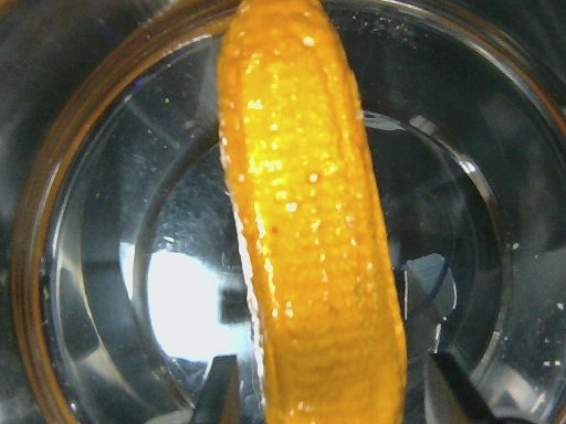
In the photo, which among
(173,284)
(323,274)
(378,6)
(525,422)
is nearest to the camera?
(525,422)

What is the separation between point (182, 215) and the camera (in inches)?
7.45

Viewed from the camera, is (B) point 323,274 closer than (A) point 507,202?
Yes

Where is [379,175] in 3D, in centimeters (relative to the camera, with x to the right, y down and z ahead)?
(3.6, -1.4, 18.8)

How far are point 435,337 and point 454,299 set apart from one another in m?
0.016

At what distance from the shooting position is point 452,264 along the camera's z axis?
0.631 feet

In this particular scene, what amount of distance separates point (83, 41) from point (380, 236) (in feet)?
0.347

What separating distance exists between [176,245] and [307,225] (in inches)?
2.71

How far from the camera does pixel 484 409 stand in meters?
0.119

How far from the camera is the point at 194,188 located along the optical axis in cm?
18.9

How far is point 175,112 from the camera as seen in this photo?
181 mm

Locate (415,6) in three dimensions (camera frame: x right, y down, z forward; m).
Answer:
(0.043, -0.068, 0.165)

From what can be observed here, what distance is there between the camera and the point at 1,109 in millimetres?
148

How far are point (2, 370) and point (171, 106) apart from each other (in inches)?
4.00

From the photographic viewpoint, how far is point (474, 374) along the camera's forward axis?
19.3 centimetres

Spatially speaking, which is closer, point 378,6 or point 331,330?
point 331,330

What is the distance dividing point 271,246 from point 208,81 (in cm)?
7.2

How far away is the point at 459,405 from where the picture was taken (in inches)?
4.73

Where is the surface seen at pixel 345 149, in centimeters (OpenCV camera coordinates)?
(1.7, -1.7, 14.0)

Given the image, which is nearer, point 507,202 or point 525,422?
point 525,422

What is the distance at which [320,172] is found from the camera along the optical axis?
13.9 cm

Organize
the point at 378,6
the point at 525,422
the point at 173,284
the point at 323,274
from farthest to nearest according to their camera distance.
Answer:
the point at 173,284 > the point at 378,6 > the point at 323,274 > the point at 525,422

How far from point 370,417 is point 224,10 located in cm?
13.5
